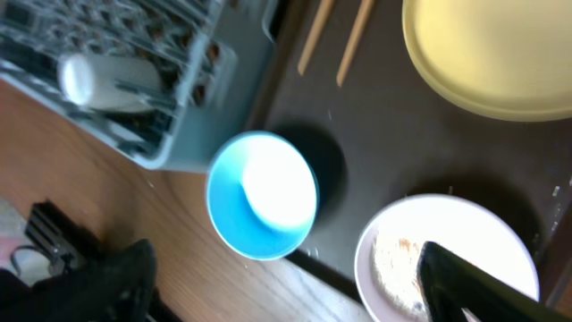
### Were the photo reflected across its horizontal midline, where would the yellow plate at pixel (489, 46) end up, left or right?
Right

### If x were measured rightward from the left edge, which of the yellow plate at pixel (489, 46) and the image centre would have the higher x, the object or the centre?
The object

